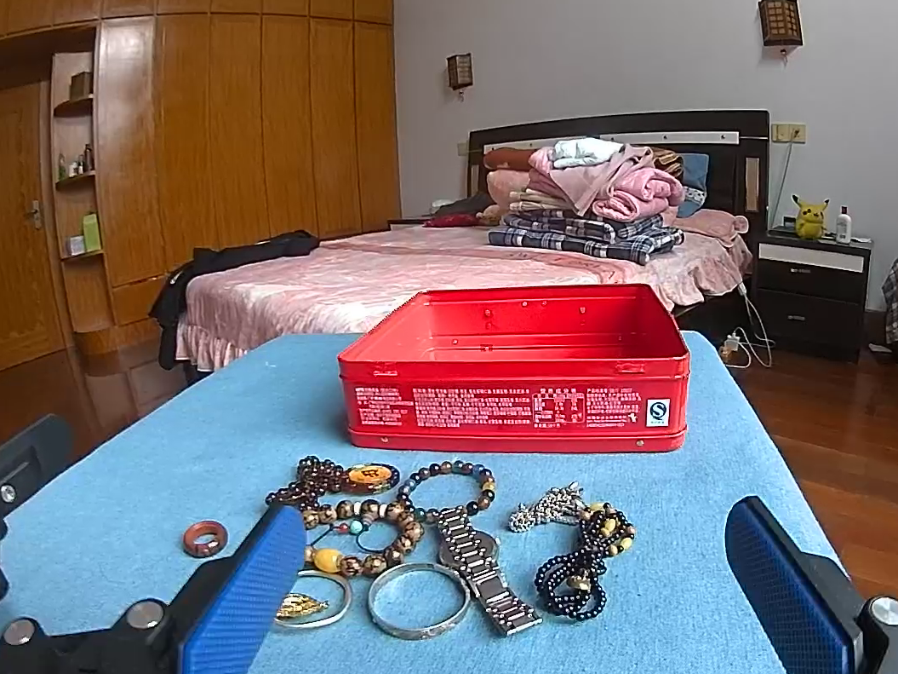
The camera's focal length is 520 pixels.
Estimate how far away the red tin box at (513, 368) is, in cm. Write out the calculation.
Real span ≈ 23.8 cm
Edges: (339, 368), (689, 368)
Span in pixels = 689 - 339 = 350 px
Depth = focal length * real span / span in pixels = 520 * 23.8 / 350 = 35.4 cm
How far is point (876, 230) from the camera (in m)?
1.920
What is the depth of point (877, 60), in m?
1.649
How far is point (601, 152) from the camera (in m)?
1.533
